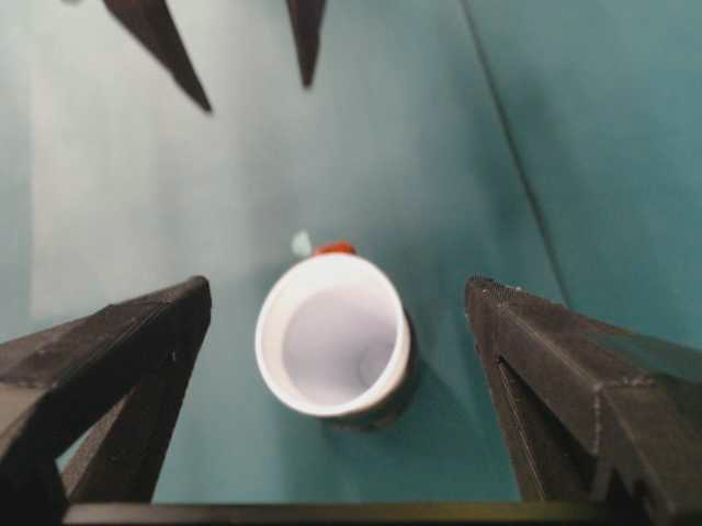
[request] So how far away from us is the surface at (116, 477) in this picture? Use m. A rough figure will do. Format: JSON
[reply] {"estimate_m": 0.09}
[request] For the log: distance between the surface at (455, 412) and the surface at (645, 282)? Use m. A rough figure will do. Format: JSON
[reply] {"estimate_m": 0.14}
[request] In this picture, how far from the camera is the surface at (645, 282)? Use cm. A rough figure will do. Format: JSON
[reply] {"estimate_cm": 42}
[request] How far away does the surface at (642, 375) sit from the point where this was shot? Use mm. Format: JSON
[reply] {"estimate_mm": 70}
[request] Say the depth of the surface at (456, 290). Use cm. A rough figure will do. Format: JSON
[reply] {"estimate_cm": 43}
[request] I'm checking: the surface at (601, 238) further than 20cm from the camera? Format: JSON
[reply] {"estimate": true}
